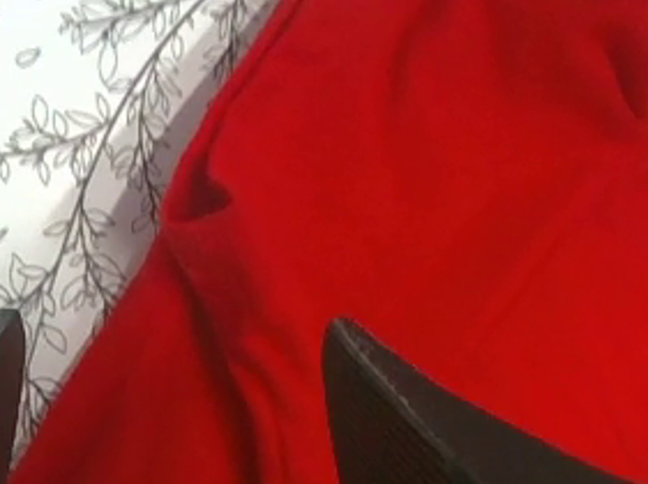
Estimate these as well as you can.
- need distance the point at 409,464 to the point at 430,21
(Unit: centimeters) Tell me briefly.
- About 15.4 centimetres.
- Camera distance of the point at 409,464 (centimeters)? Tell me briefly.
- Roughly 9.6 centimetres.
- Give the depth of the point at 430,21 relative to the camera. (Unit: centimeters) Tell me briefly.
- The point at 430,21 sits about 22.9 centimetres away.
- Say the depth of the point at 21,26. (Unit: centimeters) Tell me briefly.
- Roughly 17.5 centimetres.
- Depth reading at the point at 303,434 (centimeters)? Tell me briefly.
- 18.9 centimetres from the camera.
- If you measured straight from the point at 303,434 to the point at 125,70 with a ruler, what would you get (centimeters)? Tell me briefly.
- About 8.5 centimetres apart.
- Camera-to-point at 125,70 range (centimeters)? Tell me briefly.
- Its depth is about 19.0 centimetres.
